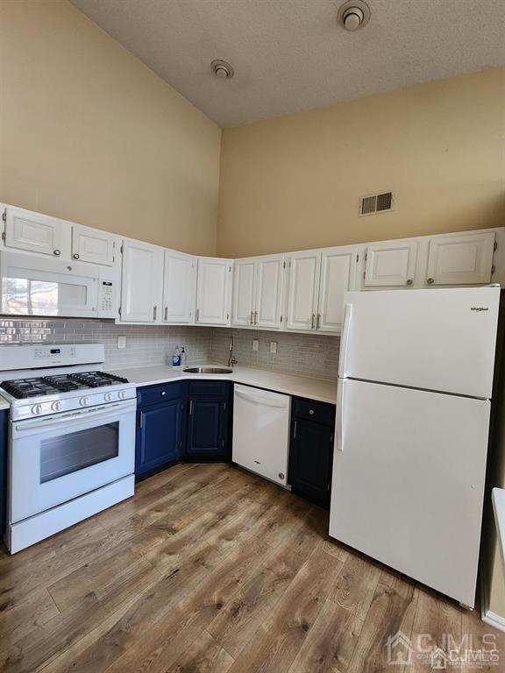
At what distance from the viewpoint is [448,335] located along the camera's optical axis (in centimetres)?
158

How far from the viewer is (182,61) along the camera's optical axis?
270 cm

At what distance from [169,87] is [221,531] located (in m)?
4.18

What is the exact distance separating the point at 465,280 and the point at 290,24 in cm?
228

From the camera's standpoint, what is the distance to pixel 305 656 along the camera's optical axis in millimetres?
1353

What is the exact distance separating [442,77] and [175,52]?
2.26m

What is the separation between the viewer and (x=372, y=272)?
236cm

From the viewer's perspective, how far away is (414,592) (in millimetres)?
1699

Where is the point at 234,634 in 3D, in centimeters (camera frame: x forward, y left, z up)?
(143, 9, -144)

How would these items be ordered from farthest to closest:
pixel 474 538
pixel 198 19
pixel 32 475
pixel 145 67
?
1. pixel 145 67
2. pixel 198 19
3. pixel 32 475
4. pixel 474 538

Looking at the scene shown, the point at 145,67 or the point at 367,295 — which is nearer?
the point at 367,295

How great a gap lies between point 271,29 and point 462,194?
1.95 meters

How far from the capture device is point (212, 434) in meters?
2.97

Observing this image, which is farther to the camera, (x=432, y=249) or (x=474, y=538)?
(x=432, y=249)

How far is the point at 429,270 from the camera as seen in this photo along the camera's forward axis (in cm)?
216

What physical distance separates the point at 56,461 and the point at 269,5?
3.47 meters

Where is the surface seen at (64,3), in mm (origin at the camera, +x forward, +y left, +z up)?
(2281, 1451, 2574)

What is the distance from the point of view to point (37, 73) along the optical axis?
2.21m

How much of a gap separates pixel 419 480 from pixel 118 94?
3886 mm

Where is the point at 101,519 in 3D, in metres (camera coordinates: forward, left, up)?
(2.16, 1.11, -1.34)

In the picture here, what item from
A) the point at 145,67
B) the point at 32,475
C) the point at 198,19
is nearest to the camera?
the point at 32,475

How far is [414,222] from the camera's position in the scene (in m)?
2.53

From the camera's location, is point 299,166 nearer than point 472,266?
No
